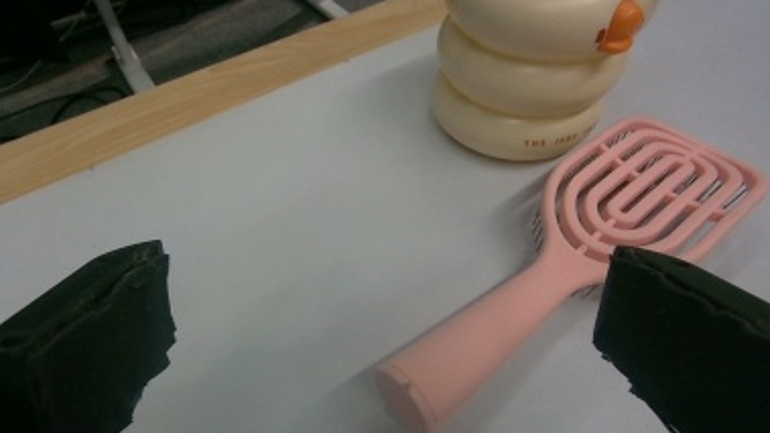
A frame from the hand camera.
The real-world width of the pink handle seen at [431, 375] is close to 2.4 cm.
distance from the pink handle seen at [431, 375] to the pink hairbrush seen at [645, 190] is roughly 14.8 cm
